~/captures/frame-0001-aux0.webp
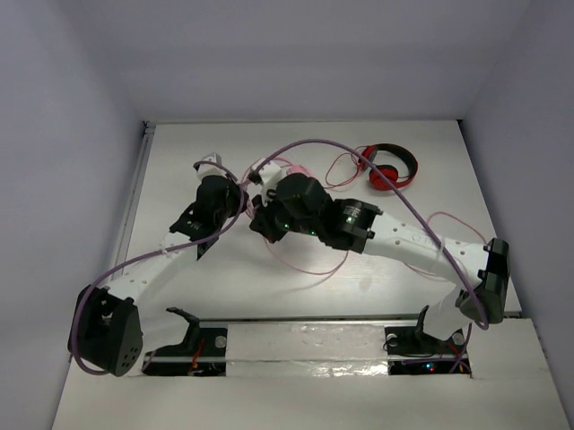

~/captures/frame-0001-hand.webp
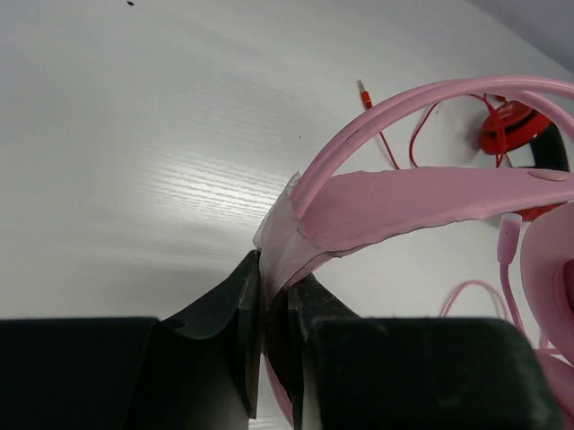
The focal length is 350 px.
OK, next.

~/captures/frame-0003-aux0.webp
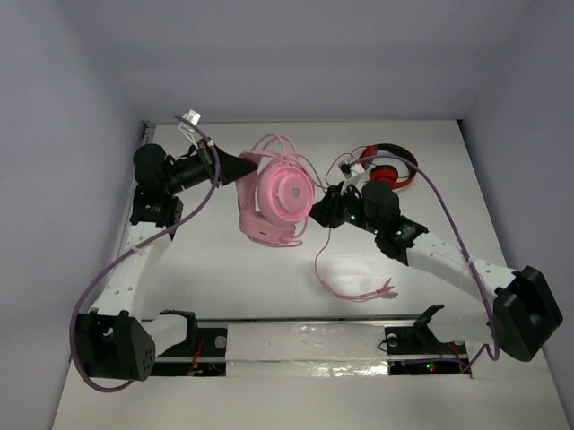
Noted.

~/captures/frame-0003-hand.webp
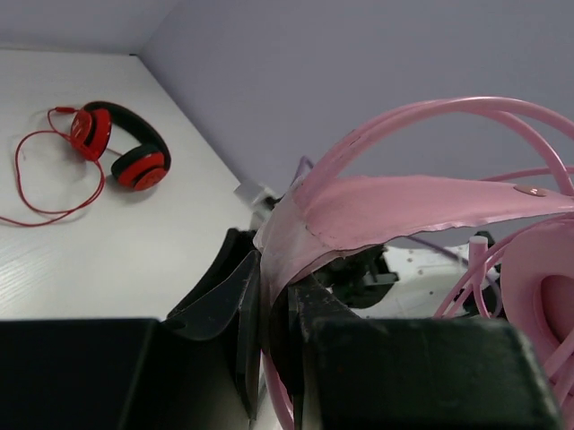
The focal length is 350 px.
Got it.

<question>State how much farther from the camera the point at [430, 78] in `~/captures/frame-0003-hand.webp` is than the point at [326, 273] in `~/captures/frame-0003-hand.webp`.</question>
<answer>I'd say 0.297 m.</answer>
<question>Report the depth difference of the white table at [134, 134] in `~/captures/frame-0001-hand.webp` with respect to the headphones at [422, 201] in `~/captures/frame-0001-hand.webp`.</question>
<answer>Close to 0.142 m.</answer>
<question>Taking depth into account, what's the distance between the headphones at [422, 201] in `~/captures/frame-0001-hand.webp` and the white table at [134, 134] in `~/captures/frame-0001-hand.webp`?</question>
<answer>Approximately 0.225 m.</answer>
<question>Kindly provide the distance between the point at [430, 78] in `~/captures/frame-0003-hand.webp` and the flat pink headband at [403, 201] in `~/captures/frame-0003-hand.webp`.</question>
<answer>Close to 0.714 m.</answer>
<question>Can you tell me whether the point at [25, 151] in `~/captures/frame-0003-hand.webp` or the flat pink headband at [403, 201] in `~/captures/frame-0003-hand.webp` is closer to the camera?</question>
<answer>I'd say the flat pink headband at [403, 201] in `~/captures/frame-0003-hand.webp`.</answer>
